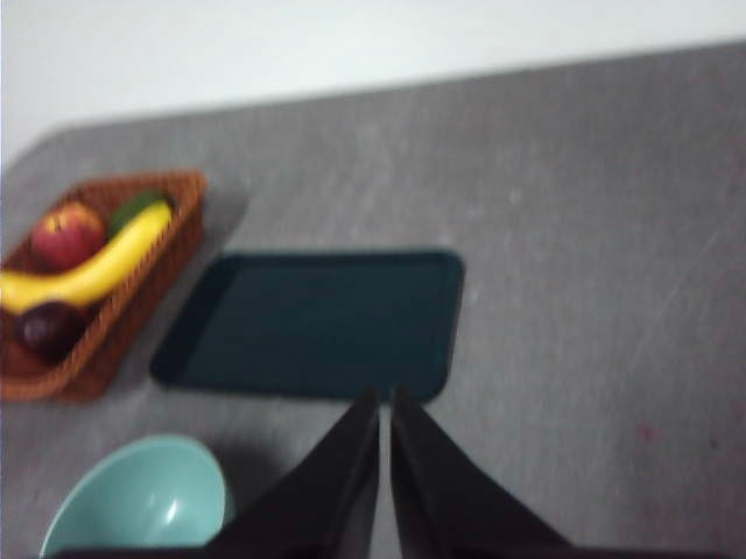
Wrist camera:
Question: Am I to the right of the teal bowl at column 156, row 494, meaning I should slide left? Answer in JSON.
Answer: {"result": true}

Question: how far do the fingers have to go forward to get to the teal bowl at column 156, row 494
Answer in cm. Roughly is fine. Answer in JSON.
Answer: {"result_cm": 18}

